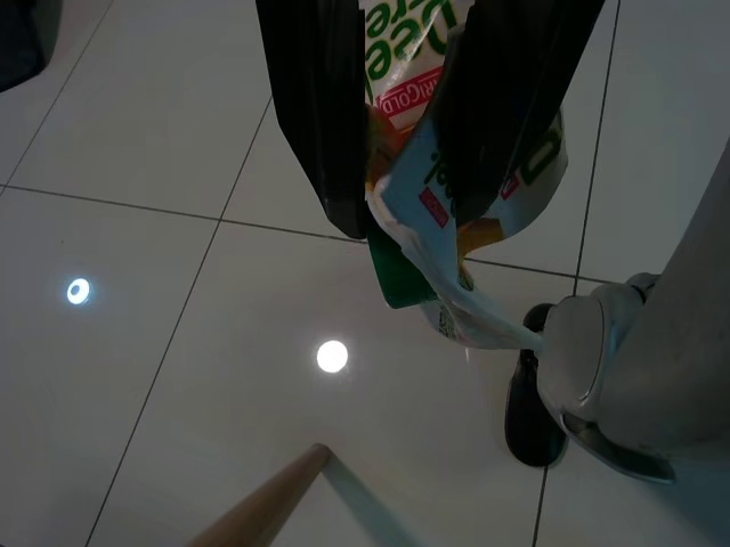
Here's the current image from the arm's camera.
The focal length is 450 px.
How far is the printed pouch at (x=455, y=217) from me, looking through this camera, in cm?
approximately 8.6 centimetres
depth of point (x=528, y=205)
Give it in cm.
approximately 10.5 centimetres
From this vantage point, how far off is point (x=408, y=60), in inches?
approximately 4.0 inches
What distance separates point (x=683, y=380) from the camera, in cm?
approximately 16.9 centimetres
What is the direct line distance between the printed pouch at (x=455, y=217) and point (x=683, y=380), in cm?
approximately 14.2 centimetres
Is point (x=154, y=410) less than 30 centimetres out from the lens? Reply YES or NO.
NO
